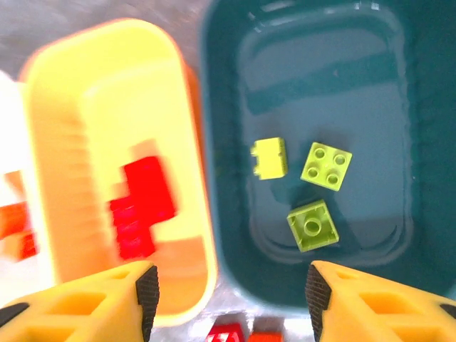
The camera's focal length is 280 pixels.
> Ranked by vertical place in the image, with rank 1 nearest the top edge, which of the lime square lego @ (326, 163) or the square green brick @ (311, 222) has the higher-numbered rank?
the square green brick
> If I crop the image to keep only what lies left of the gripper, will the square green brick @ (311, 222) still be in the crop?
no
